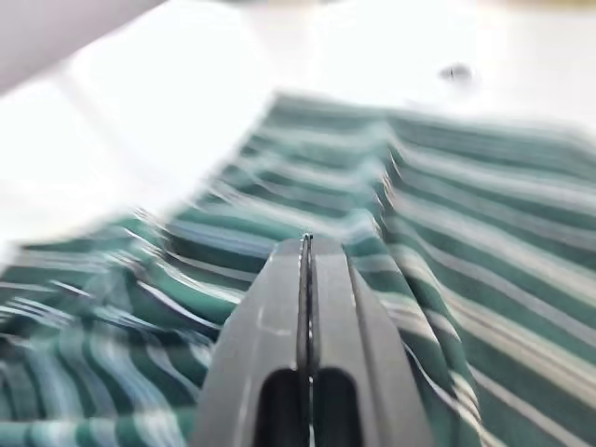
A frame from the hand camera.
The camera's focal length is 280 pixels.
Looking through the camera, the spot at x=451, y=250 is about 14.9 centimeters away.
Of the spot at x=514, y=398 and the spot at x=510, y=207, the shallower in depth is the spot at x=514, y=398.
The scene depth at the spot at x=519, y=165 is 17.0 centimeters.
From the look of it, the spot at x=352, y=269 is 7.3 centimeters from the camera.
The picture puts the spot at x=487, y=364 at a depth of 12.4 centimeters.
